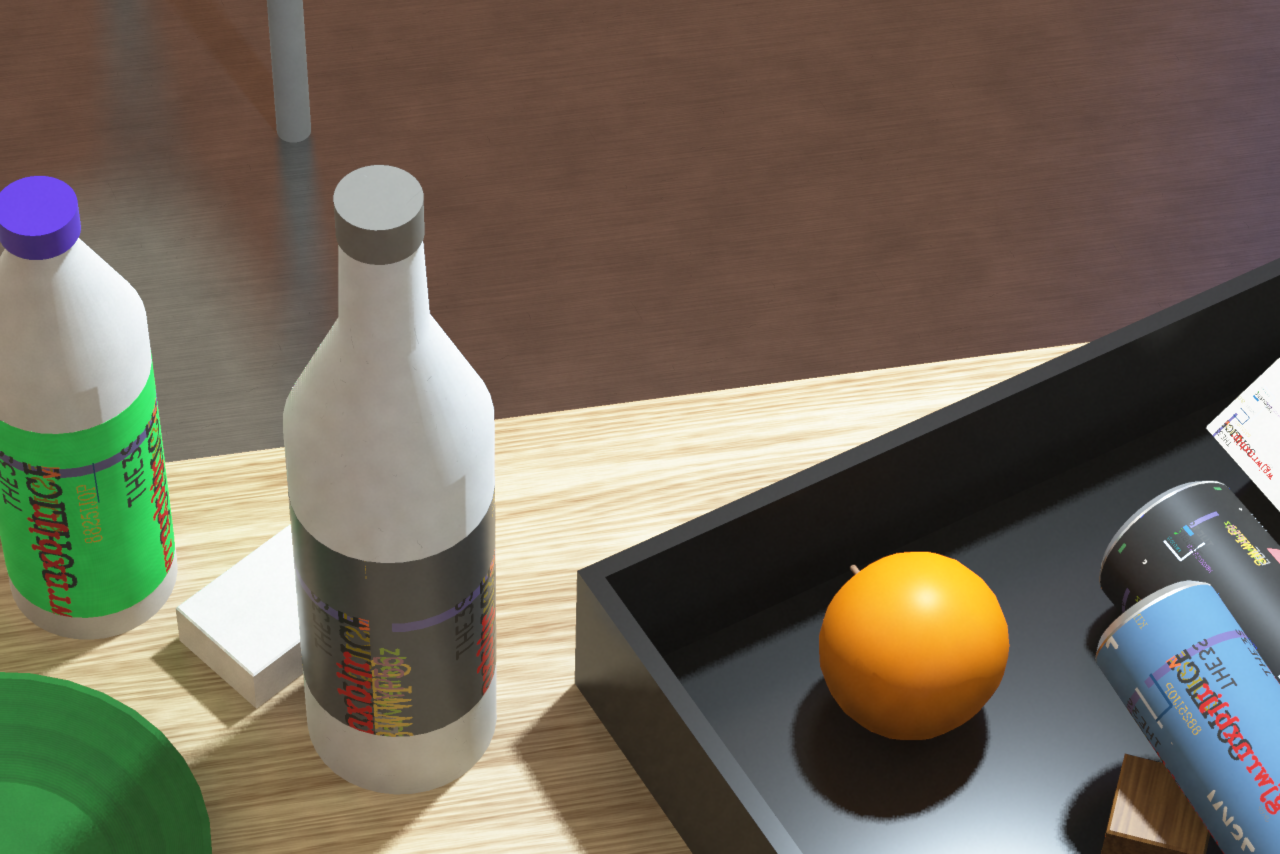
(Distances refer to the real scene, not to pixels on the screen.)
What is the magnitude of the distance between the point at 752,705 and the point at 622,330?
4.256 feet

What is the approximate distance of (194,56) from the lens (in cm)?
283.7

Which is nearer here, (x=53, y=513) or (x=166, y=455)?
(x=53, y=513)

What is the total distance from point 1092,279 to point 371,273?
162.3 centimetres

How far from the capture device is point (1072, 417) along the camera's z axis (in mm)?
1427

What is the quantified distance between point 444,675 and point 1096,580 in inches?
11.58

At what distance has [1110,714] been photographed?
4.515ft

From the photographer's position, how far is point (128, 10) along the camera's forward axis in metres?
2.87

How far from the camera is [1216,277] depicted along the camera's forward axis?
271.0cm

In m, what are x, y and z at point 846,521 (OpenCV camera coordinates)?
(0.084, 0.038, 1.390)

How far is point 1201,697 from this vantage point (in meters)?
1.27

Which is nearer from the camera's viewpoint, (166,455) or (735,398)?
(735,398)

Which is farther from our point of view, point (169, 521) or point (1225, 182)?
point (1225, 182)

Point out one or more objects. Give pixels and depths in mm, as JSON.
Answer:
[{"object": "box", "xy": [249, 622], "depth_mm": 1368}]

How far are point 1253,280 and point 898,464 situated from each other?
0.18 m

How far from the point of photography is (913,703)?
131.9 centimetres

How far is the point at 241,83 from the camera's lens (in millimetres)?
2819

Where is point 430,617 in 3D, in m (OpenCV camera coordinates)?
(-0.077, 0.070, 1.261)
